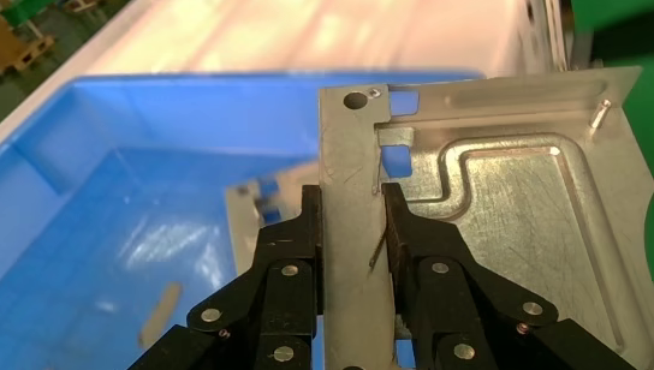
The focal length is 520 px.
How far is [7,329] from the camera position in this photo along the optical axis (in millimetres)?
363

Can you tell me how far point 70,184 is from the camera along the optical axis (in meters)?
0.437

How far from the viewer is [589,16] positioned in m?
1.430

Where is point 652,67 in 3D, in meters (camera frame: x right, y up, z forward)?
(0.452, 0.163, 0.734)

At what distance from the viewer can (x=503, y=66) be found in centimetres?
44.2

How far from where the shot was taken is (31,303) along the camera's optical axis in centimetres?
37.4

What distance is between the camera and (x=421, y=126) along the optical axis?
212mm

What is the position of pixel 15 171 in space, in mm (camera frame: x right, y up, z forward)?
(-244, 11, 402)

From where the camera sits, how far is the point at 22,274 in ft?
1.293

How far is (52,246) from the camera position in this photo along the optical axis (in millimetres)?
407

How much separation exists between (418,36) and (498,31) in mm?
77

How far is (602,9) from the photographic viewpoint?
4.609ft

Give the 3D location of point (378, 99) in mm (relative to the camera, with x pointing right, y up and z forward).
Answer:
(19, 33, 200)
